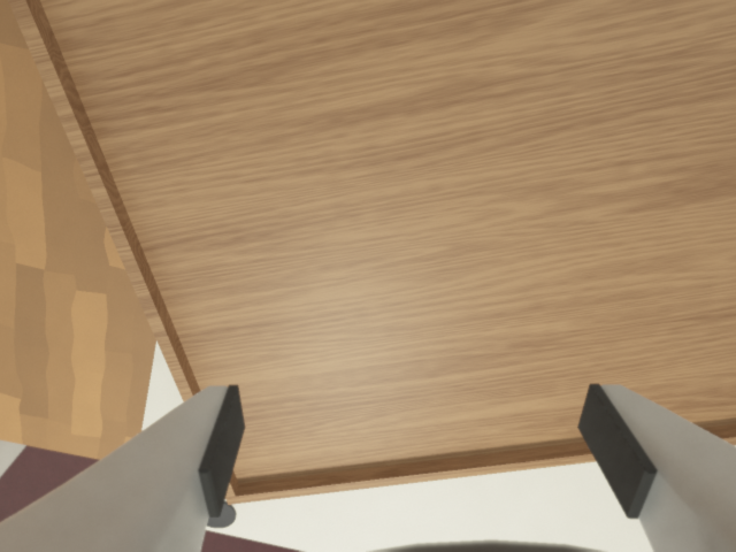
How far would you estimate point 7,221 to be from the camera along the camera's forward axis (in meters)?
0.201

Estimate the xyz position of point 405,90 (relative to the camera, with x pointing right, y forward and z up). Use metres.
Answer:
(0.014, 0.178, 0.069)

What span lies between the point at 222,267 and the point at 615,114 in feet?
0.560

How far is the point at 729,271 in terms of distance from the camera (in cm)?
21.4

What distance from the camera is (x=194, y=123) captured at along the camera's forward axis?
0.181 meters

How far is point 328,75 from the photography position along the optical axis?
17.5cm

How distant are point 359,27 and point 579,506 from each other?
0.283 metres

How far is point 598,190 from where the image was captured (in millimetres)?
197

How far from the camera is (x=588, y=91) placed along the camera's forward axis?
0.180 metres

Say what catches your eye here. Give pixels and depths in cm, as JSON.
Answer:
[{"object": "coin", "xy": [224, 519], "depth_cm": 28.3}, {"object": "tray", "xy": [459, 215], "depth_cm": 20.0}]

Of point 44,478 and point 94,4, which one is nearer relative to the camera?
point 94,4

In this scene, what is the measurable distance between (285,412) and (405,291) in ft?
0.304

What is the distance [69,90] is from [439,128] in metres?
0.139

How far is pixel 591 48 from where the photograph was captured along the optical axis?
173 millimetres

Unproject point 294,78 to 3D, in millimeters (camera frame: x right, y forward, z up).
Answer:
(-27, 175, 73)

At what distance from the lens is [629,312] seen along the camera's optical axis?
8.76 inches

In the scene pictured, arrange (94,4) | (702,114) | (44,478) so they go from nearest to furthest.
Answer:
(94,4) < (702,114) < (44,478)

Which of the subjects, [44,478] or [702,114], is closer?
[702,114]
